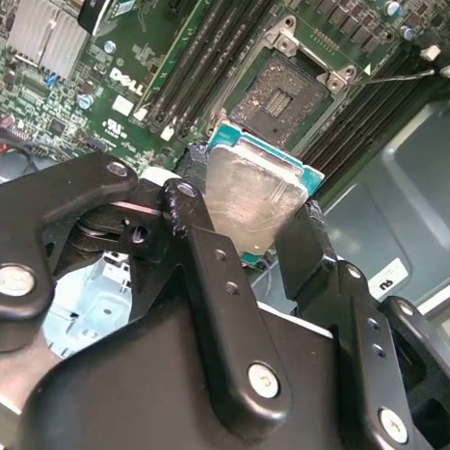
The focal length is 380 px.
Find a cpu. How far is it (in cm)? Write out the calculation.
Pixel: (254, 191)
Opposite edges: (206, 157), (286, 220)
Span in pixels = sqrt((286 - 206)^2 + (220 - 157)^2) = 102 px
Real span ≈ 4.1 cm
Distance from the camera = focal length * real span / span in pixels = 380 * 4.1 / 102 = 15.3 cm
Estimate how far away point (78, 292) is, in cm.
31.2
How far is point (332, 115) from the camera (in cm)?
28.9
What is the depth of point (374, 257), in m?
0.26
